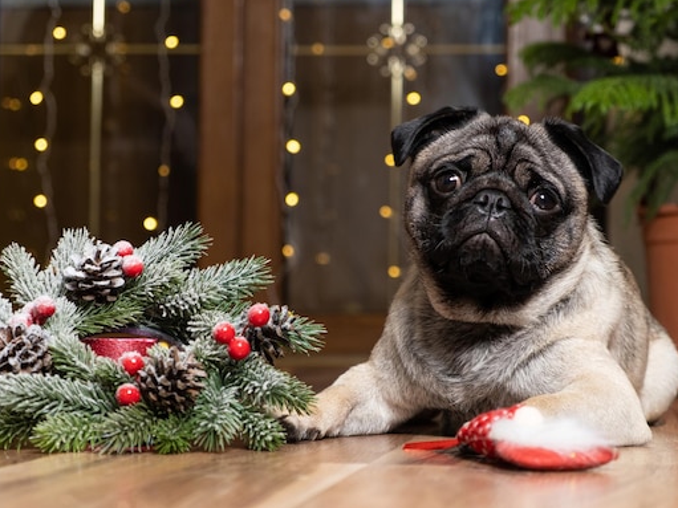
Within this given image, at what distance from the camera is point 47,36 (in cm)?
502

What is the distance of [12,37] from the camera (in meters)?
5.01

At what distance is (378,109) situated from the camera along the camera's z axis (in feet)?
16.5

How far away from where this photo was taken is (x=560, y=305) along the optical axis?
78.4 inches

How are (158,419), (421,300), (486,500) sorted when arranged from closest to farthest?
(486,500)
(158,419)
(421,300)

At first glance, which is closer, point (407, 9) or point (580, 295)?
point (580, 295)

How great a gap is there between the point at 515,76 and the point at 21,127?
2.33 metres

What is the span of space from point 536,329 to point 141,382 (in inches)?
28.8

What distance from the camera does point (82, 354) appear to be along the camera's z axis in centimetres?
178

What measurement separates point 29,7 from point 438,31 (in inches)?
75.5

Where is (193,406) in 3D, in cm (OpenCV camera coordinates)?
(-24, 25, 173)

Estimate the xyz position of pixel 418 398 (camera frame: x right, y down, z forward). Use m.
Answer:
(0.15, 0.28, 2.03)

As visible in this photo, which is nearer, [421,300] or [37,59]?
[421,300]

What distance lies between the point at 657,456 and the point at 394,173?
10.9 ft

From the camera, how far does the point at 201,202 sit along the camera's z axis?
479 centimetres

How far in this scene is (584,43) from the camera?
4397mm

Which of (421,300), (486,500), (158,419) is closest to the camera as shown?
(486,500)

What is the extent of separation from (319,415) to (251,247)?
292cm

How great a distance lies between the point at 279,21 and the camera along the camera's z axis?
4.80 metres

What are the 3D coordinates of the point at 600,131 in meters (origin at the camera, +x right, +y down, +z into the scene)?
(0.98, -0.46, 3.95)

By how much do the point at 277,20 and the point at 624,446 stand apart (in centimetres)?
334

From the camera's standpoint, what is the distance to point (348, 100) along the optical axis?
16.5ft

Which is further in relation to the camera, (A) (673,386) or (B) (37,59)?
(B) (37,59)
